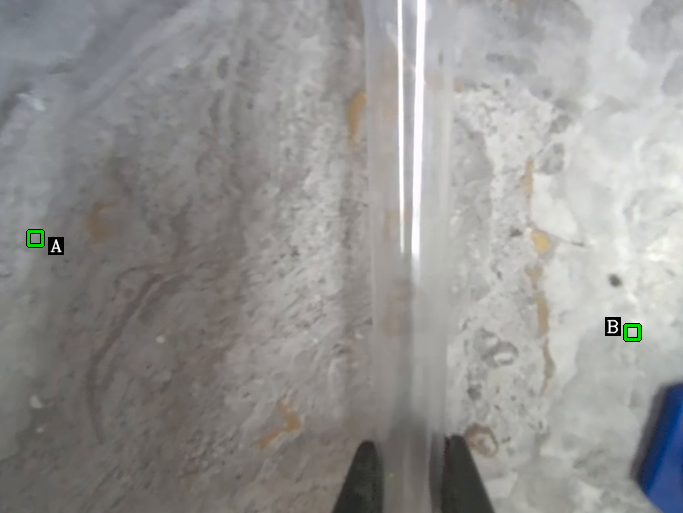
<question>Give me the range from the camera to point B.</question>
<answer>Point B sits about 3.3 inches away.</answer>
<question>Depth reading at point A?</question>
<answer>It's about 4.6 inches away.</answer>
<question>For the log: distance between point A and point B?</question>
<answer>My estimate is 5.5 inches.</answer>
